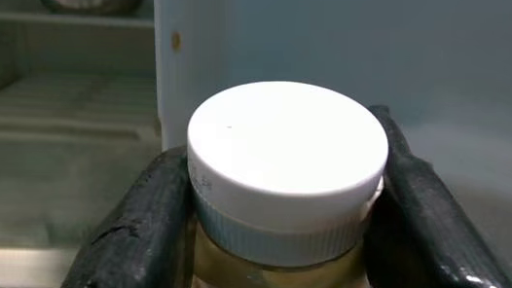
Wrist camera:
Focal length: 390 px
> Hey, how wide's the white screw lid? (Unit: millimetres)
33
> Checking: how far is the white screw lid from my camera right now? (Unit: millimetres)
68
